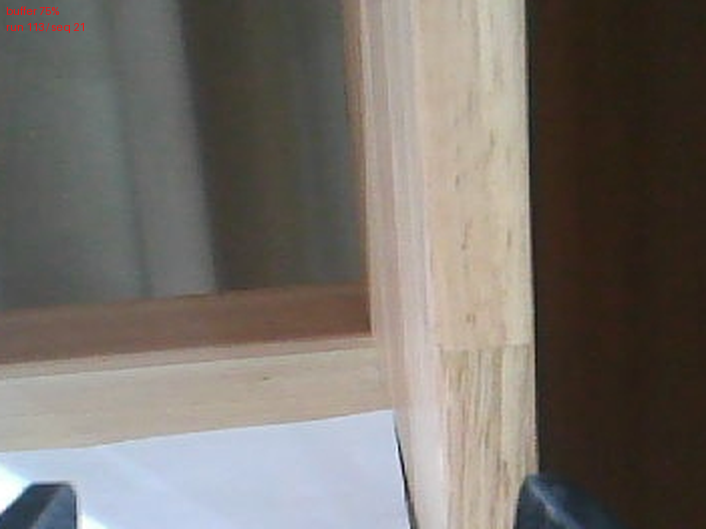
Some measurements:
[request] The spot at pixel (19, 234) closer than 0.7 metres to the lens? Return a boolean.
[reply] true
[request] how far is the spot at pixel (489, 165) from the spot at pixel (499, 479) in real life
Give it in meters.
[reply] 0.051 metres
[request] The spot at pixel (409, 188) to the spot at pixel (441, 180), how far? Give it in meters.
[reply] 0.021 metres
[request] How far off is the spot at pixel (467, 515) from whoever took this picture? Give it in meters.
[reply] 0.164 metres
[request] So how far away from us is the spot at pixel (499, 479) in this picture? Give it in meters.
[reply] 0.160 metres
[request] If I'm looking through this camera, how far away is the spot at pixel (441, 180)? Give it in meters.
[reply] 0.145 metres
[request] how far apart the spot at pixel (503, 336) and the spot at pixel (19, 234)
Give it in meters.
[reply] 0.468 metres
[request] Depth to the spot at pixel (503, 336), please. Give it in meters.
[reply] 0.152 metres
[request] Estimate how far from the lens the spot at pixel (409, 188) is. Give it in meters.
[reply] 0.166 metres
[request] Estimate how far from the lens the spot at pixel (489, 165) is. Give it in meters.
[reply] 0.145 metres
